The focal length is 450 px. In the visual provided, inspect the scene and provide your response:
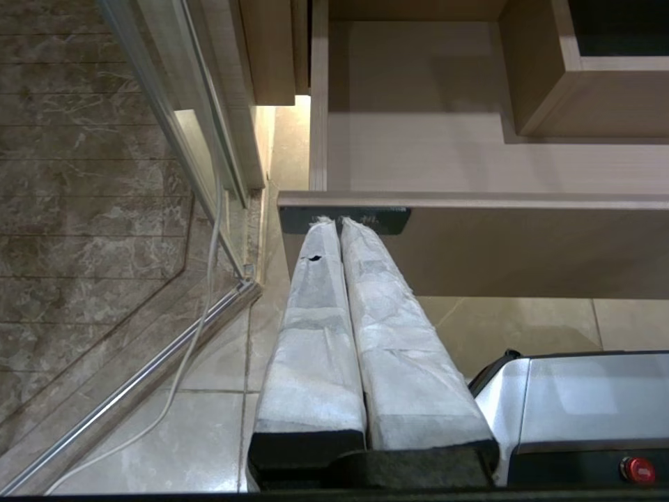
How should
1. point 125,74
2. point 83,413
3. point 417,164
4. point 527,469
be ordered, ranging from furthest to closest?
1. point 125,74
2. point 83,413
3. point 417,164
4. point 527,469

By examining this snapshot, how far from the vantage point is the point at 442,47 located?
65.8cm

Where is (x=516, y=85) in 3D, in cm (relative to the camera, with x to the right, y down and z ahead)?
(23.0, -21.2, 61.1)

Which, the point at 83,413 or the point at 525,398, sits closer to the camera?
the point at 525,398

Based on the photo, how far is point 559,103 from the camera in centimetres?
54.6

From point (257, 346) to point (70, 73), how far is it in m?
0.69

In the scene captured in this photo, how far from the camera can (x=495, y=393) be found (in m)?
0.52

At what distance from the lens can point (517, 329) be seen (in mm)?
789

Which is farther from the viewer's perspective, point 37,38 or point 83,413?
point 37,38

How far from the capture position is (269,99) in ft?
2.20

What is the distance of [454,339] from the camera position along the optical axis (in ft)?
2.54

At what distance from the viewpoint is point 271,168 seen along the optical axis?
872 millimetres

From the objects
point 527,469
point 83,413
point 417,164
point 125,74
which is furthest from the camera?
point 125,74

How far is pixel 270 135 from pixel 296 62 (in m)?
0.28

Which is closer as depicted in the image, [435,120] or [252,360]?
[435,120]

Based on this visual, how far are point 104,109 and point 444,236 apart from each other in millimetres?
814

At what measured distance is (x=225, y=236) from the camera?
0.58 metres

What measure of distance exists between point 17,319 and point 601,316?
3.204 ft

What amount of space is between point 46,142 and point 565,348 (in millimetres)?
1013

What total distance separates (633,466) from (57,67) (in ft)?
3.77

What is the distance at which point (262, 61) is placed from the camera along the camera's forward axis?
60.3 centimetres

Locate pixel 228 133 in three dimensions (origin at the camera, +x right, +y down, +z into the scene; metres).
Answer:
(-0.148, -0.162, 0.626)

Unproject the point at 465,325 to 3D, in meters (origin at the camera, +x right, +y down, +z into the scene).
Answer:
(0.215, 0.126, 0.786)
